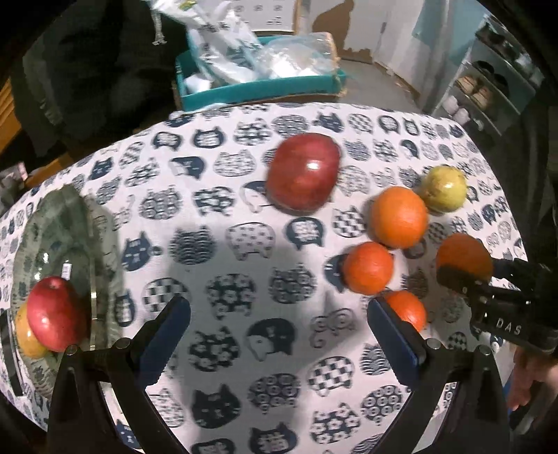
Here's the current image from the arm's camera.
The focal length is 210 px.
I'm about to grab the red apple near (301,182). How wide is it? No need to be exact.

2 in

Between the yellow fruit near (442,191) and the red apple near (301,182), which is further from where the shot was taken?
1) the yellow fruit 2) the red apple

1

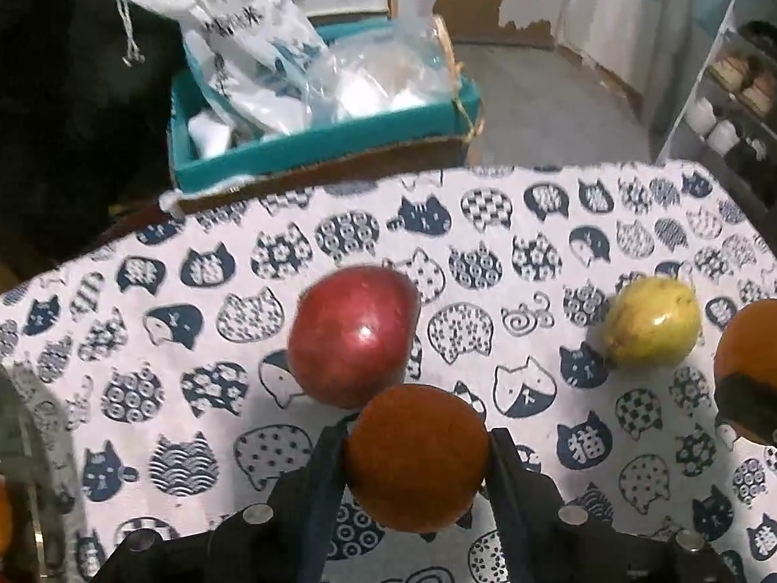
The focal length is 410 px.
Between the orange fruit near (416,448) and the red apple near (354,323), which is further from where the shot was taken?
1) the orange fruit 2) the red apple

2

